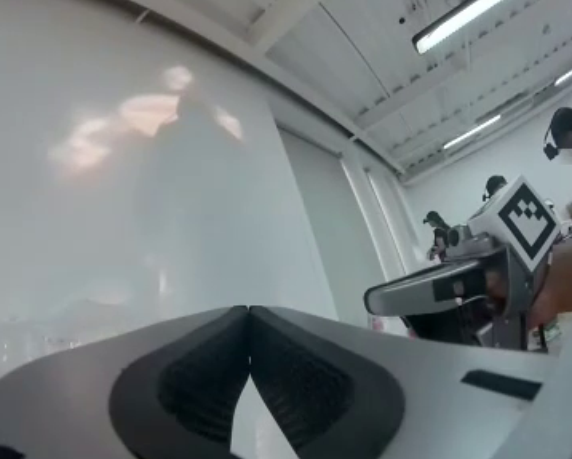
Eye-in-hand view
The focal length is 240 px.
distance camera the point at (150, 31)
I need it in metres. Just the number.
Answer:
0.89
When you look at this picture and think about how far things are from the camera, which would you say is nearer, the point at (267, 165) or the point at (230, 296)?
Answer:
point at (230, 296)
From the camera's point of view, which is nearer: the point at (357, 165) or the point at (341, 218)?
Answer:
point at (341, 218)
I want the one farther from the camera, the point at (307, 98) or the point at (131, 301).
Answer:
point at (307, 98)
